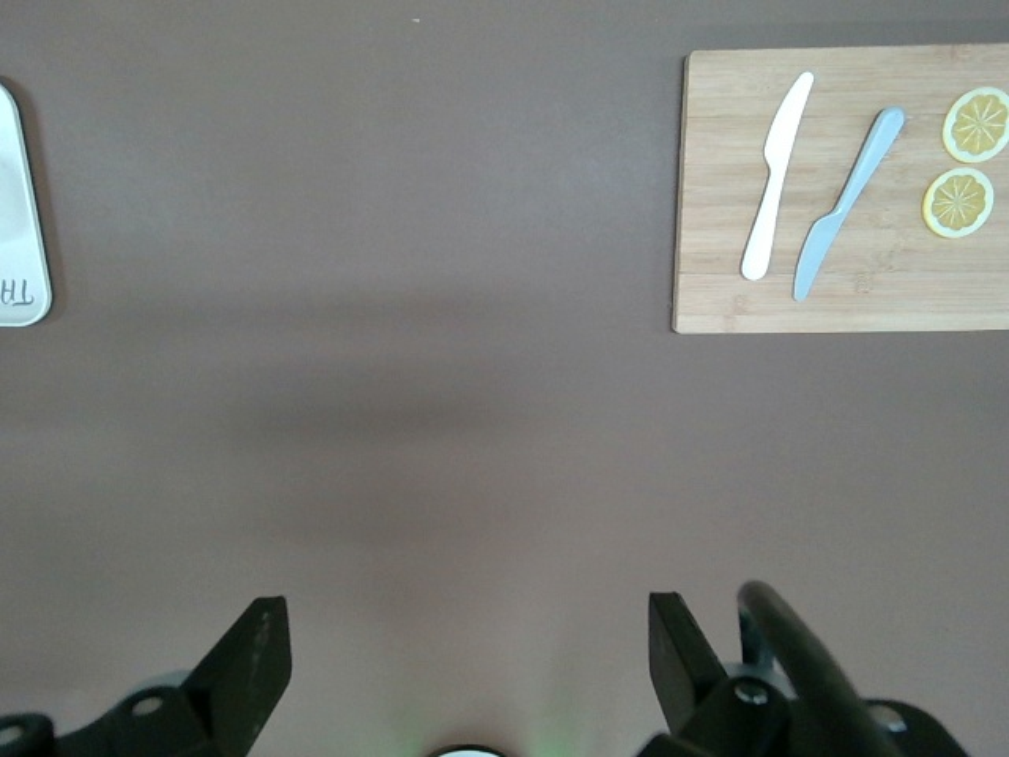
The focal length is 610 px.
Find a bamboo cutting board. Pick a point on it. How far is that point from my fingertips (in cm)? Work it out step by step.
Where the fingertips would meet: at (468, 603), depth ≈ 16.4 cm
Bamboo cutting board: at (891, 276), depth ≈ 54.4 cm
Ahead = object depth − fingertip depth = 54.4 − 16.4 = 38.0 cm
Right of the fingertips ≈ 35.5 cm
Down from the fingertips ≈ -15.4 cm
Total distance = √(ahead² + right² + down²) = √(38.0² + 35.5² + (-15.4)²) = 54.2 cm
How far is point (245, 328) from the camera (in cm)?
57.5
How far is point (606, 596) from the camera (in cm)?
63.4
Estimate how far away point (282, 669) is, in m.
0.144
